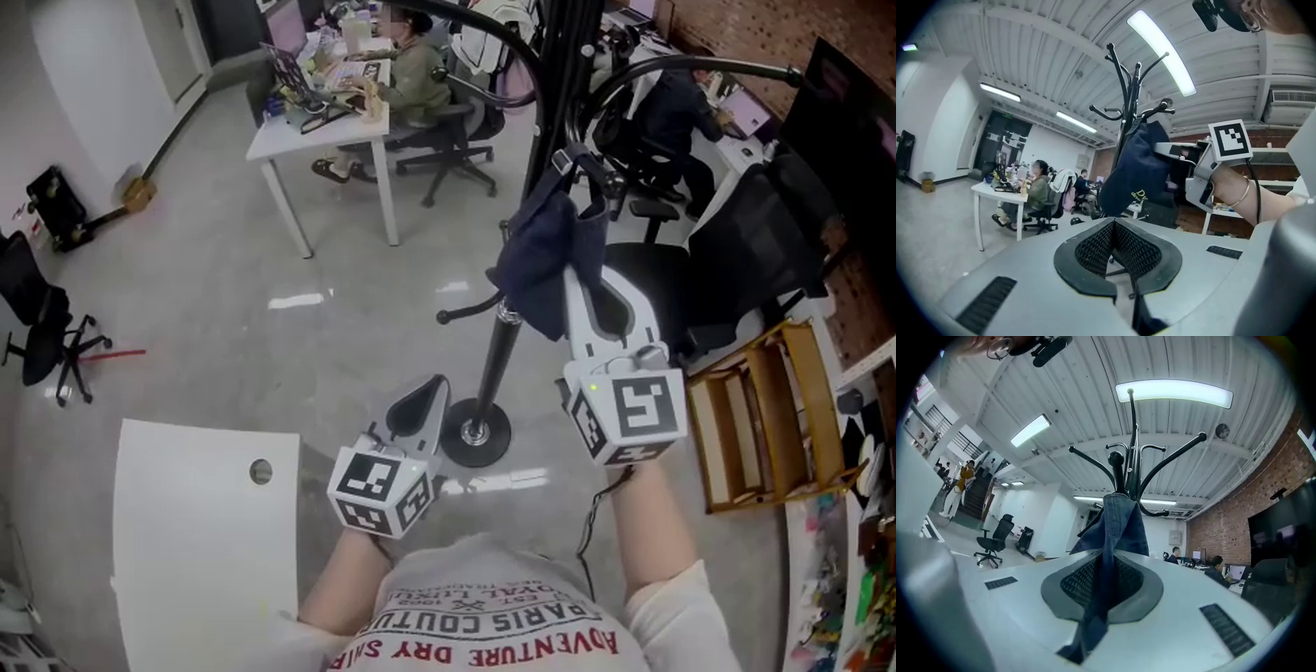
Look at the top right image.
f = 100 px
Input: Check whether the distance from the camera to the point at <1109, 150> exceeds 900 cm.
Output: Nope
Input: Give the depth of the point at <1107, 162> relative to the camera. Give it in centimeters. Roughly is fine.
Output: 416 cm from the camera.
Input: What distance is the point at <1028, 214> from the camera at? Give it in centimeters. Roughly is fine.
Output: I'd say 129 cm.
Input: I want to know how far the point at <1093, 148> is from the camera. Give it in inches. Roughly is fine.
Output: Roughly 197 in from the viewpoint.
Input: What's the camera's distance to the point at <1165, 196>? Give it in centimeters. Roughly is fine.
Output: It's 117 cm away.
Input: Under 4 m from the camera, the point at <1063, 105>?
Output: Yep
